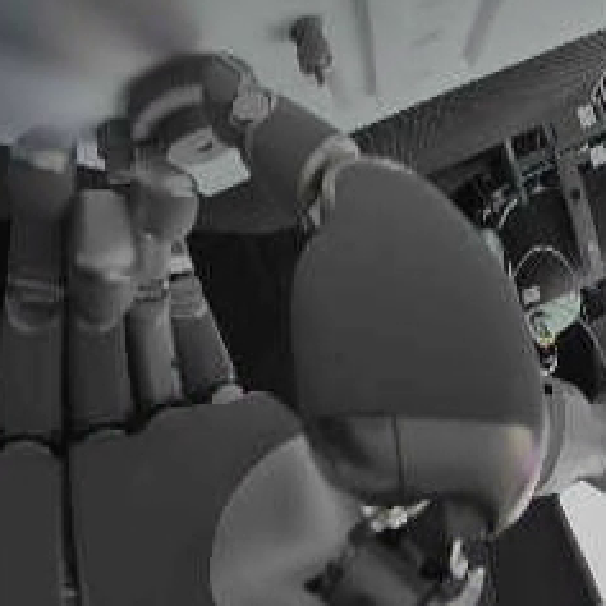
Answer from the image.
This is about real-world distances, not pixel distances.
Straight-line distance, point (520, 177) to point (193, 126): 48.5 inches.
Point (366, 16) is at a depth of 4.5 inches.
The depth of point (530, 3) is 5.4 inches.
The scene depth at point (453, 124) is 13.5 inches.
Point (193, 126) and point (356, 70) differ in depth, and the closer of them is point (193, 126).
